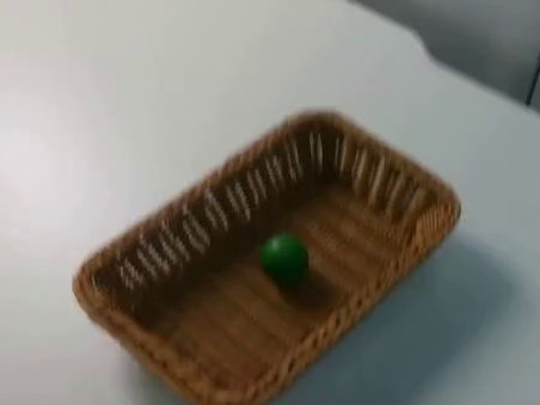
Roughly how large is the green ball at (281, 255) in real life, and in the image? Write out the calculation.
Physical size ≈ 4.5 cm
Opposite edges: (267, 241), (303, 277)
Apparent size = √((303 - 267)² + (277 - 241)²) = 51 px
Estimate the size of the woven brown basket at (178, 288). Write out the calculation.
Physical size ≈ 29.0 cm
Opposite edges: (143, 362), (384, 144)
Apparent size = √((384 - 143)² + (362 - 144)²) = 325 px
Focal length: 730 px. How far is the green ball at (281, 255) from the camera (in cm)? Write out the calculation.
Distance from the camera = focal length × physical size / apparent size = 730 × 4.5 / 51 = 64.4 cm
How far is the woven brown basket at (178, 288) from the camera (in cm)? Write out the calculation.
Distance from the camera = focal length × physical size / apparent size = 730 × 29.0 / 325 = 65.1 cm
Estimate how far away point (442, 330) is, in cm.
64.8
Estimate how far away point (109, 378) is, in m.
0.599
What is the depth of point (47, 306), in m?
0.634
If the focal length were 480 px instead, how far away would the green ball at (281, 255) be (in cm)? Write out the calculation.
Distance from the camera = focal length × physical size / apparent size = 480 × 4.5 / 51 = 42.4 cm
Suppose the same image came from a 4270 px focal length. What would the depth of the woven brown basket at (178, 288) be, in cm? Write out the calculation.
Distance from the camera = focal length × physical size / apparent size = 4270 × 29.0 / 325 = 381.0 cm
